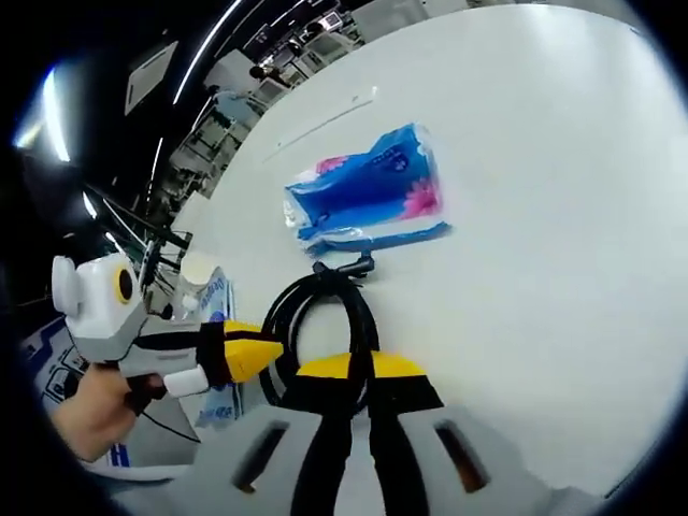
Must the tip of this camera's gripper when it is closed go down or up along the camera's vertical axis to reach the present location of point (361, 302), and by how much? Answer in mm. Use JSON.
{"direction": "up", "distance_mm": 24}

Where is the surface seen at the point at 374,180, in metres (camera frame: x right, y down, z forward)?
(0.014, -0.053, 0.162)

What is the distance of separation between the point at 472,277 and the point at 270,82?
122.07 inches

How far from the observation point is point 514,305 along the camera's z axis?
0.094 metres

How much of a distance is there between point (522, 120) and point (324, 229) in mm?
199

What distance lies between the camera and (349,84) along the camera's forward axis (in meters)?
0.381

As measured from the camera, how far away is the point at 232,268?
30.9 cm

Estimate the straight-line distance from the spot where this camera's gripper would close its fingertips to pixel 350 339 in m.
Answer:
0.016

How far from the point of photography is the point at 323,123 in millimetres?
342

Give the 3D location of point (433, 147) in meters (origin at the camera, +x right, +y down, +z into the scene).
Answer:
(0.067, -0.090, 0.173)

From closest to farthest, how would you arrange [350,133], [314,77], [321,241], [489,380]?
[489,380] < [321,241] < [350,133] < [314,77]

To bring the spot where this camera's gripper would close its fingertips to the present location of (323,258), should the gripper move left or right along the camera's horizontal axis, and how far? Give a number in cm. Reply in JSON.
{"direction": "left", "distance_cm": 3.9}

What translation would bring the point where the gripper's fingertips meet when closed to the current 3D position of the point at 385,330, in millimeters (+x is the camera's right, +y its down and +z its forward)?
(7, -7, 6)

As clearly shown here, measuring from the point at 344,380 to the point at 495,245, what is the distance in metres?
0.107

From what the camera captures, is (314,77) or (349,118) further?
(314,77)

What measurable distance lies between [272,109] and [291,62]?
278.7 centimetres

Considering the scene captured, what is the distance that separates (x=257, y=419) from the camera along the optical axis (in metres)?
0.048

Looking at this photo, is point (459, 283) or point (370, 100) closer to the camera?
point (459, 283)

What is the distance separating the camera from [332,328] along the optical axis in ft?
0.515

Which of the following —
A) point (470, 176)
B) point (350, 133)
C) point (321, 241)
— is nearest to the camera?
point (470, 176)

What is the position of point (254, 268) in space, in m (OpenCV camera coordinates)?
(-0.127, 0.020, 0.264)

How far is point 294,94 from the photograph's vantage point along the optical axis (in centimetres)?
72.5

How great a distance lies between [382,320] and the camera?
0.452 feet

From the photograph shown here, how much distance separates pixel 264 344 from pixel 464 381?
13.3 cm

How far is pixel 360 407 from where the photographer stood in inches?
4.53

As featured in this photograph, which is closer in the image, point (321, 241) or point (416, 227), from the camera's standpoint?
point (416, 227)

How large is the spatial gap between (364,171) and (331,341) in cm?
12.5
